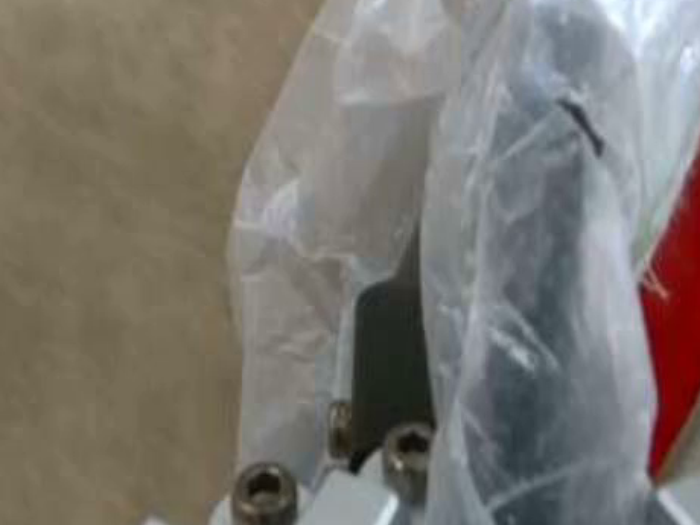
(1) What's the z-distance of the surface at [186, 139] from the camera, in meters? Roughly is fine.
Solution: Depth: 0.42 m.
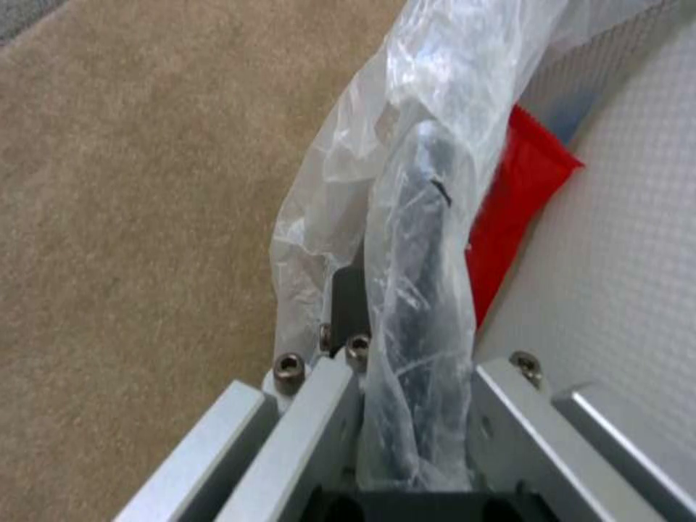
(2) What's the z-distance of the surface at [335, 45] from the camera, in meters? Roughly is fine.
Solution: Depth: 0.56 m.
